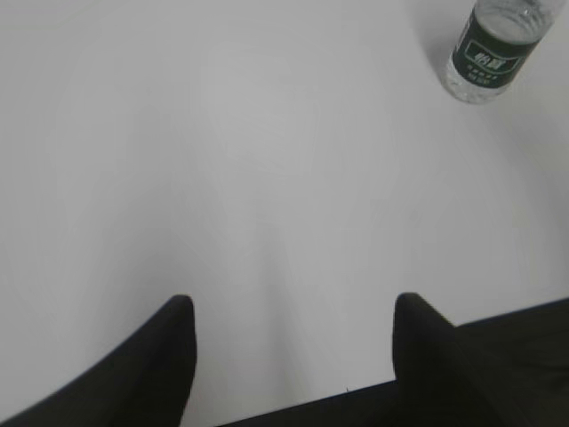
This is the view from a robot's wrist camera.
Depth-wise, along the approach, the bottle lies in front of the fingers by 26.6 centimeters.
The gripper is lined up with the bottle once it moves 15.7 centimeters to the right and 6.1 centimeters up.
